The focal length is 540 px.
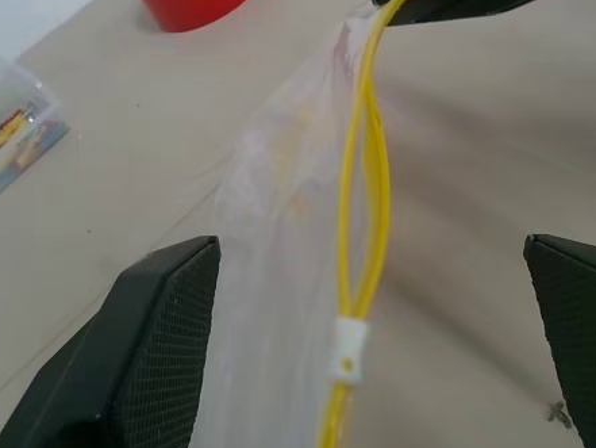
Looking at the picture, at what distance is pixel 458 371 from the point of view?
0.607ft

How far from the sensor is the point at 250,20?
416 mm

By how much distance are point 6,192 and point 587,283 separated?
0.412 meters

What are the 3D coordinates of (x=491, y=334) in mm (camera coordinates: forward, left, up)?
(188, -69, -40)

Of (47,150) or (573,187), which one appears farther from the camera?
(47,150)

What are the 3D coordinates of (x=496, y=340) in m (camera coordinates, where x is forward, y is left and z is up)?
(0.186, -0.070, -0.041)

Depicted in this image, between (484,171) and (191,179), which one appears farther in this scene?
(191,179)

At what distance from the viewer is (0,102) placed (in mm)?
454

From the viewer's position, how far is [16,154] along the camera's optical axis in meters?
0.400

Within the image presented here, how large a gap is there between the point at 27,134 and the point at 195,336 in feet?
1.223

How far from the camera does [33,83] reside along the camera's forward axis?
425 mm

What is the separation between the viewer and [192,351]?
0.274ft

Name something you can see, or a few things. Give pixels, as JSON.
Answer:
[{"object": "yellow seal strip", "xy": [358, 192]}, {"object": "clear plastic bag", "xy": [276, 221]}]

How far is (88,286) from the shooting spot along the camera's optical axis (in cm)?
29.4

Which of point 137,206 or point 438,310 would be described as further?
point 137,206

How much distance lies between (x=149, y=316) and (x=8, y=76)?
46.7 centimetres

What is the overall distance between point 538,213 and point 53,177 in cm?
32.4

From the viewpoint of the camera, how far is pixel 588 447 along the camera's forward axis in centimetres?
7.9
